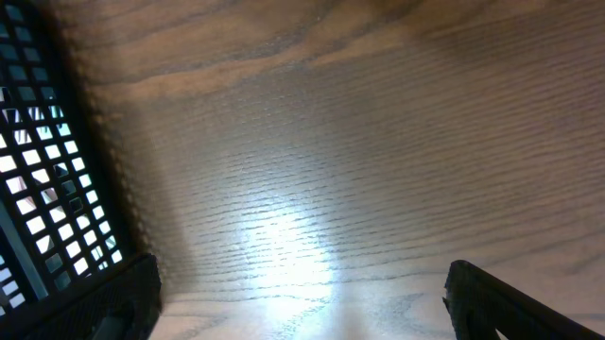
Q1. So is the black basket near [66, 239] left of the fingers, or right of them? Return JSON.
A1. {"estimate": "left"}

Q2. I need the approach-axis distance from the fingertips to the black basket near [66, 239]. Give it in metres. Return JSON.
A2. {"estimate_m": 0.080}

